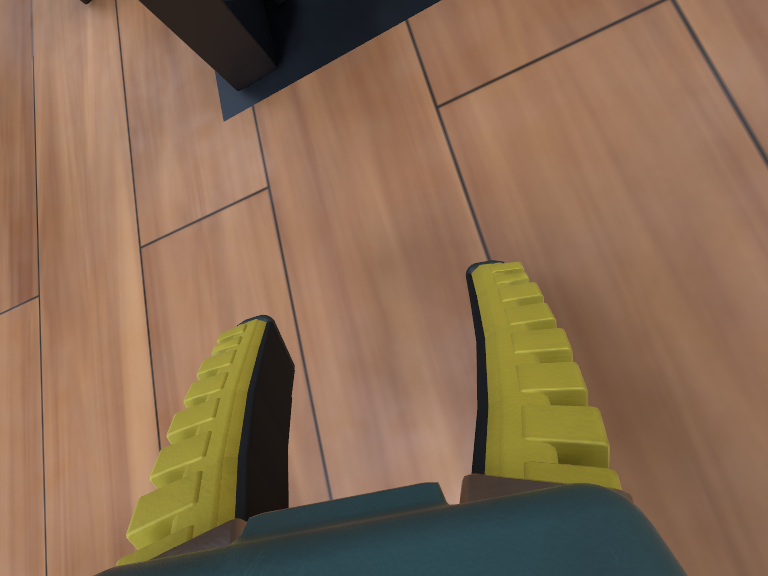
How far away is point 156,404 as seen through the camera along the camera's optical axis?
26.6 centimetres

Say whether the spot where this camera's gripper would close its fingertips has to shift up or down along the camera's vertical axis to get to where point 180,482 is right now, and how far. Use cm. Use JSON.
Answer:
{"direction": "down", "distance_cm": 2.5}

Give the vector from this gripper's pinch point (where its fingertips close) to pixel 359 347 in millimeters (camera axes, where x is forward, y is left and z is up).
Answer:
(79, 12, -22)

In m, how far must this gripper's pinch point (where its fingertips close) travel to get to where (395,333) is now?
0.074

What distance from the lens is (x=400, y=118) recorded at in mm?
232

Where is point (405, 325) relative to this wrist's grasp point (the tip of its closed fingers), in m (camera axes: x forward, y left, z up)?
(0.071, -0.016, -0.007)

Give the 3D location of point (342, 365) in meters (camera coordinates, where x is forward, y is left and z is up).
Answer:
(0.221, 0.026, -0.048)

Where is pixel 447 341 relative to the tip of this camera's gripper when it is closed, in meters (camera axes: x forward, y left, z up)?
(0.062, -0.039, -0.015)

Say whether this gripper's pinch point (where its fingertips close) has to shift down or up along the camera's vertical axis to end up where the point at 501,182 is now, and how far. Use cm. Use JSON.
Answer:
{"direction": "up", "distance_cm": 7.5}

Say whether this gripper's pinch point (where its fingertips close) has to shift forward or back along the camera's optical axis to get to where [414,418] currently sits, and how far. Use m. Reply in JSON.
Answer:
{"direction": "forward", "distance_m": 0.062}

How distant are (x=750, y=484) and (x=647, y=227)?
0.389ft

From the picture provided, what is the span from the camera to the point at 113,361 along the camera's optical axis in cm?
28.7

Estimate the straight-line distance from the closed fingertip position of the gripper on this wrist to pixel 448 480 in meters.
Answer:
0.109

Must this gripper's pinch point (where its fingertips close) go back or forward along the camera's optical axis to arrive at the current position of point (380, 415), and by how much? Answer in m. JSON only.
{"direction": "forward", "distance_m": 0.068}

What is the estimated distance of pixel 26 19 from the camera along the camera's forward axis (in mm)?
415

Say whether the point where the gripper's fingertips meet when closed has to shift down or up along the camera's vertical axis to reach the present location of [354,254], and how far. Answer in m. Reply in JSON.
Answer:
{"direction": "up", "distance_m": 0.036}

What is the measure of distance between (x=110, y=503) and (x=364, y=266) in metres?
0.264

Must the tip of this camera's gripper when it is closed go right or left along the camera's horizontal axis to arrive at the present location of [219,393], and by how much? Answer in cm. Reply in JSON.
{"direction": "left", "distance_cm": 4.2}

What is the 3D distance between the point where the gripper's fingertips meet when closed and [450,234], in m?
0.094

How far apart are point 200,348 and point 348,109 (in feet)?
0.657
